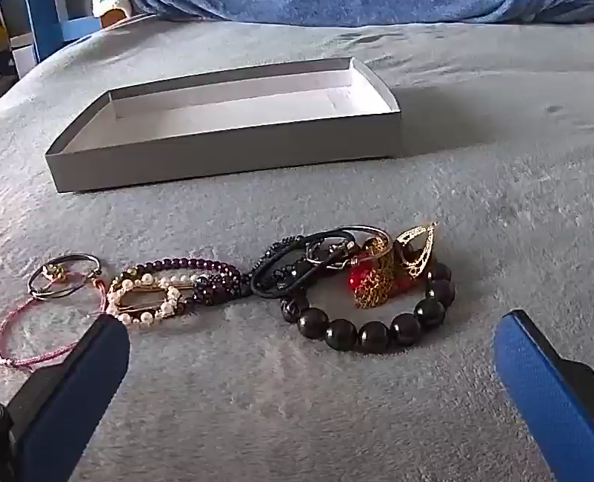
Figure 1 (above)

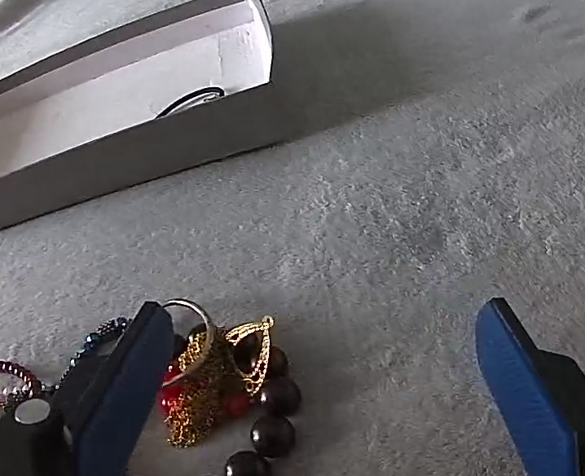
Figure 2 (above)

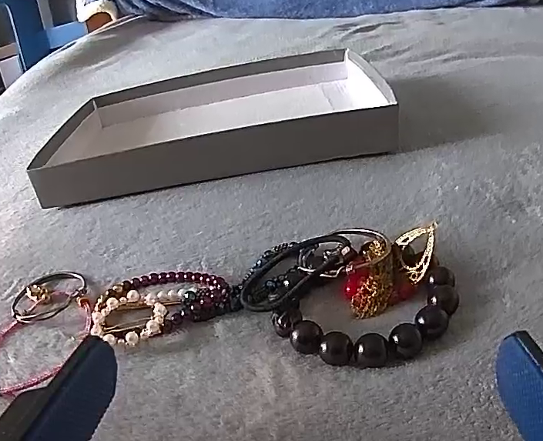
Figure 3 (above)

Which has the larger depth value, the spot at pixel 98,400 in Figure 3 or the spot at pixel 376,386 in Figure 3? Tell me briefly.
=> The spot at pixel 376,386 in Figure 3 is the farther one.
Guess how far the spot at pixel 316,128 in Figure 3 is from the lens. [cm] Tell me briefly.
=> I'd estimate 33.0 cm.
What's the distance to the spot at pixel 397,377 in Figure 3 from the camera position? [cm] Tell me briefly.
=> Roughly 17.7 cm from the viewpoint.
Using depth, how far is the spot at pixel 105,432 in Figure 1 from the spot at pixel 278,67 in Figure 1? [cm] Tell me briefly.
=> About 42.4 cm apart.
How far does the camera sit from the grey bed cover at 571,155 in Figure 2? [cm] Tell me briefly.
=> Around 21.1 cm.
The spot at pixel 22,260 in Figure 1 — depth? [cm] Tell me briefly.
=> Maybe 27.7 cm.
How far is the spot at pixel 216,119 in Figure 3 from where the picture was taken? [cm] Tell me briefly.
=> Depth: 46.3 cm.
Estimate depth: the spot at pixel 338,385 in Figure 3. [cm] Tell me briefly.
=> Roughly 18.0 cm.
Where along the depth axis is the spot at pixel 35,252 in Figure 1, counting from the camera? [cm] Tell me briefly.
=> Approximately 28.4 cm.
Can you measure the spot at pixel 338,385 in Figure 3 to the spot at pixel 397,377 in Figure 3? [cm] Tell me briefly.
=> It's about 2.4 cm.
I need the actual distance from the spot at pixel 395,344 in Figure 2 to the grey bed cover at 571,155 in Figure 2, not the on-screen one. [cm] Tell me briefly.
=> It's about 12.8 cm.
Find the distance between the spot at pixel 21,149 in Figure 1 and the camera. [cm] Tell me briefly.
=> Looks like 44.8 cm.
